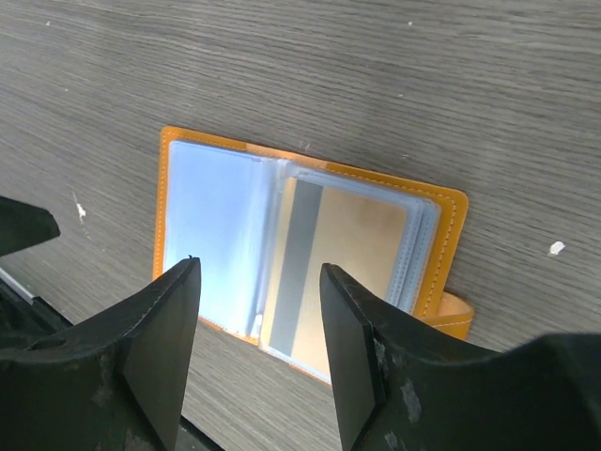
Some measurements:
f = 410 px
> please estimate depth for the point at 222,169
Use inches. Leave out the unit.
7.8
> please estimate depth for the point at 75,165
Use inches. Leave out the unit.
10.6
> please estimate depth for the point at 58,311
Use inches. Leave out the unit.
12.5
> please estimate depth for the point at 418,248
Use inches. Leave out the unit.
6.4
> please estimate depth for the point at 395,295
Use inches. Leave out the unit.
6.6
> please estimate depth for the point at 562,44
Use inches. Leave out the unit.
5.4
